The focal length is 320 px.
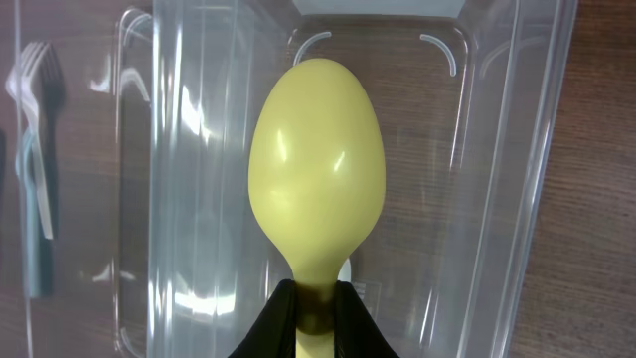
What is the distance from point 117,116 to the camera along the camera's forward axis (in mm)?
250

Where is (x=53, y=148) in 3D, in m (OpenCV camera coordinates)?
(-0.221, -0.025, 0.270)

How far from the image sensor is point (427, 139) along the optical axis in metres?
0.198

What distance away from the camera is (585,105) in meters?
0.177

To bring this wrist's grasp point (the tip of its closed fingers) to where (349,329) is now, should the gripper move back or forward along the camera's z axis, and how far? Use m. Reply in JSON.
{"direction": "back", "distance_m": 0.030}

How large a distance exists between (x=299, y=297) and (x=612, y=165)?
0.194m

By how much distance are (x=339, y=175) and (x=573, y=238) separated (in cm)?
17.7

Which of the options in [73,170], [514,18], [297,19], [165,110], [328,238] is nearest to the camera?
[328,238]

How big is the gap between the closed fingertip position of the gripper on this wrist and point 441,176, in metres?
0.135

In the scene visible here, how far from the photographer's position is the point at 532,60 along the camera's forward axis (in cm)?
18.0

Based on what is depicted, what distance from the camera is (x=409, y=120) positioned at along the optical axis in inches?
7.85

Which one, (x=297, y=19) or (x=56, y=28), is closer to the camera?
(x=297, y=19)

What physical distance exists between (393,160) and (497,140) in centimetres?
6.1

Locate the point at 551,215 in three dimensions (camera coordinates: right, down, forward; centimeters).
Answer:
(13.8, 2.2, 18.7)

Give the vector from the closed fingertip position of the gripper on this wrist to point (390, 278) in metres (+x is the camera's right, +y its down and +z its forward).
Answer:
(0.050, 0.032, 0.119)

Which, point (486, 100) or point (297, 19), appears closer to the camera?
point (486, 100)

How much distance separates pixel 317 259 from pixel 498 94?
0.160m

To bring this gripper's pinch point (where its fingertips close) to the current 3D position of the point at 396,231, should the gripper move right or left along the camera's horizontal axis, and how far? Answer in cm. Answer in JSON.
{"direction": "right", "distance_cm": 5.3}

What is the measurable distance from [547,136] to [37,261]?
0.412 metres

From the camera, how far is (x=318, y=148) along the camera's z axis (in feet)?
0.292

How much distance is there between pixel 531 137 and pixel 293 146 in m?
0.162

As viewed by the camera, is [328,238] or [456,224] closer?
[328,238]

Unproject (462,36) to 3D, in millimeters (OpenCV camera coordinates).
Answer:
(86, -83, 187)

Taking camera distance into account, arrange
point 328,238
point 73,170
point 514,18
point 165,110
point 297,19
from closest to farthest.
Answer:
point 328,238, point 514,18, point 297,19, point 165,110, point 73,170

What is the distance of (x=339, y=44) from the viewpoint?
8.02 inches

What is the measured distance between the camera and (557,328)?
19.4 cm

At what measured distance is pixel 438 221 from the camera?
0.202 metres
